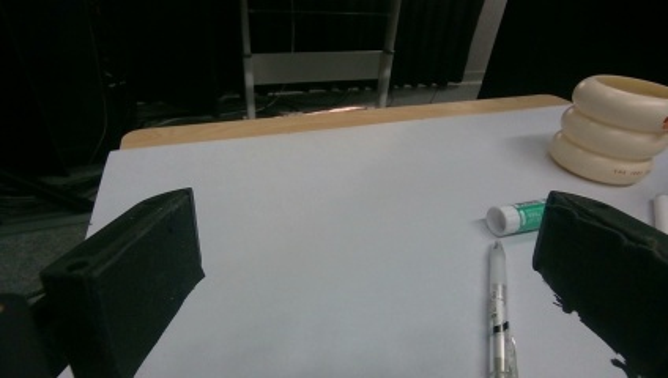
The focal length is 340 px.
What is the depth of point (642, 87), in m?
0.387
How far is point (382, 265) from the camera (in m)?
0.261
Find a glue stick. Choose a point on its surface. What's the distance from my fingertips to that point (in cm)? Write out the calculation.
Where the fingertips would meet: pixel (364, 195), depth: about 11.2 cm
Glue stick: pixel (515, 218), depth: about 28.8 cm
Ahead = object depth - fingertip depth = 28.8 - 11.2 = 17.6 cm
Right of the fingertips: about 14.4 cm
Down from the fingertips: about 2.2 cm
Total distance = sqrt(ahead^2 + right^2 + down^2) = sqrt(17.6^2 + 14.4^2 + 2.2^2) = 22.8 cm
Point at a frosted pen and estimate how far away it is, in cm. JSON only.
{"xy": [501, 342], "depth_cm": 20.4}
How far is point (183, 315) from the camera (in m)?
0.214
